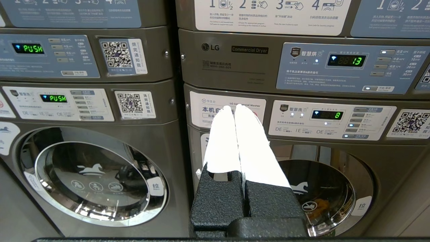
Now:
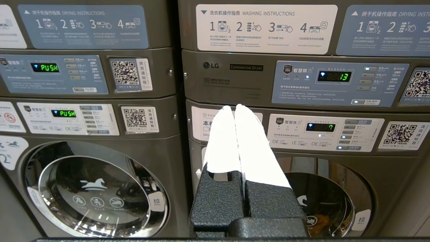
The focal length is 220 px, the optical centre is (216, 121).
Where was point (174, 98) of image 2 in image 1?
[171, 82]
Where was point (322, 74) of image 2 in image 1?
[333, 57]
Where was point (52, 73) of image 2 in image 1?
[36, 55]
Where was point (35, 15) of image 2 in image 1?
out of view
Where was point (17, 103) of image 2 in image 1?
[3, 87]
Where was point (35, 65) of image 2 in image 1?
[17, 45]
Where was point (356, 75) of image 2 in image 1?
[371, 59]
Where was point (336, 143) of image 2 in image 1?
[342, 131]
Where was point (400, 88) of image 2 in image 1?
[418, 73]
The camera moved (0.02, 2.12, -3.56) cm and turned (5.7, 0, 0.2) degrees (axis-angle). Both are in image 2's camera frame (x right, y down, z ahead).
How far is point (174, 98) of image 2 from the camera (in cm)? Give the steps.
In image 1: (171, 82)
Lens distortion: small
Corrected for the turn = (171, 82) rotated by (-5.7, 0, -0.2) degrees = (171, 104)
Disparity in y = 104 - 98 = 6 px, too small to triangulate
Depth by eye: about 63.2 cm
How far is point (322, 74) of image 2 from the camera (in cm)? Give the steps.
In image 1: (333, 57)
Lens distortion: small
Corrected for the turn = (333, 57) rotated by (-5.7, 0, -0.2) degrees = (330, 80)
Disparity in x = 330 - 322 = 8 px, too small to triangulate
Depth by eye: about 49.4 cm
